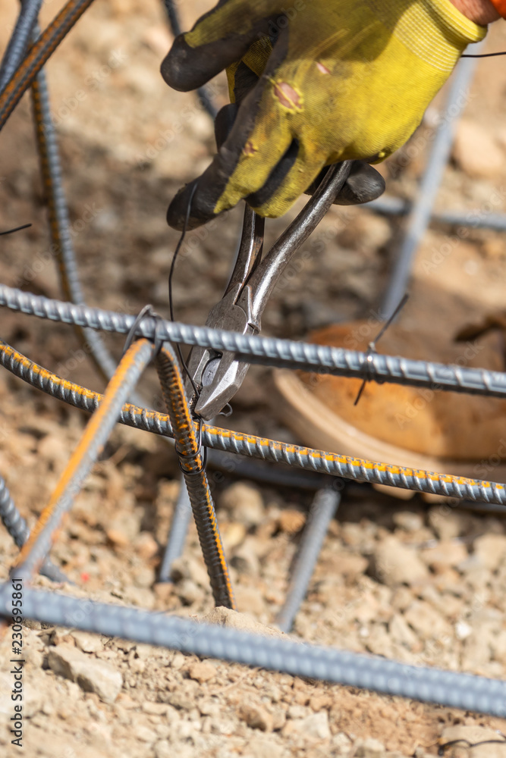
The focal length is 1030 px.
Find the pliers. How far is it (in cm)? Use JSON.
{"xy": [251, 295], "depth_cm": 49.9}
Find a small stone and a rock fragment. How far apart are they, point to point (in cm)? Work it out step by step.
Small stone: pixel (239, 621), depth ≈ 49.0 cm
Rock fragment: pixel (86, 671), depth ≈ 47.4 cm
Offset across the image ≈ 7.3 cm
Depth offset = 49.0 - 47.4 = 1.6 cm
Straight-line distance = √(offset across the image² + depth offset²) = √(7.3² + 1.6²) = 7.5 cm
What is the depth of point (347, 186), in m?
0.518
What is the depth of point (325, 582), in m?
0.689
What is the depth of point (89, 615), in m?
0.388
